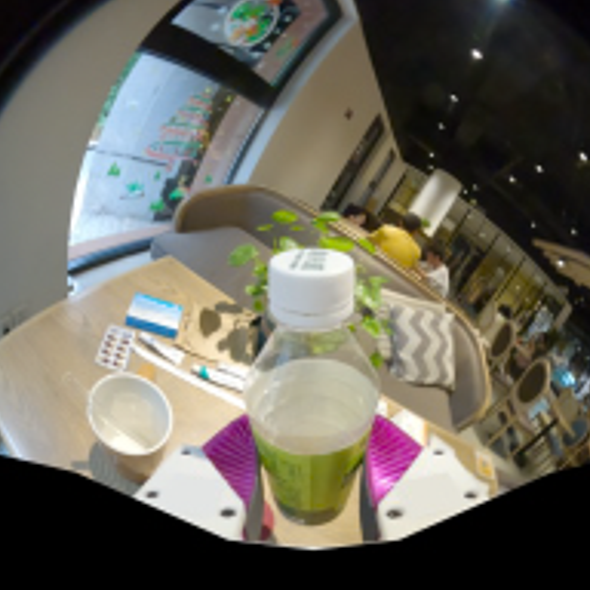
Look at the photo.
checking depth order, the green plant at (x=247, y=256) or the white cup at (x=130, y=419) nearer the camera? white cup
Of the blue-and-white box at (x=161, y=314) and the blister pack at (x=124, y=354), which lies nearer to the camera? blister pack
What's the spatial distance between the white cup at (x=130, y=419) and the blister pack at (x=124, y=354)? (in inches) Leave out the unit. 7
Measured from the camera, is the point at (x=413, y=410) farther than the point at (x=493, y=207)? No.
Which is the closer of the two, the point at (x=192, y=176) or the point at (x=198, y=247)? point at (x=198, y=247)
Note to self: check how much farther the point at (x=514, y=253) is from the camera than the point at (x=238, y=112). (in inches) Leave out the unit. 121
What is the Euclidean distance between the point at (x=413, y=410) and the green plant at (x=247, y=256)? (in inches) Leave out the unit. 38
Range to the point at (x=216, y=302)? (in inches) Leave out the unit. 24
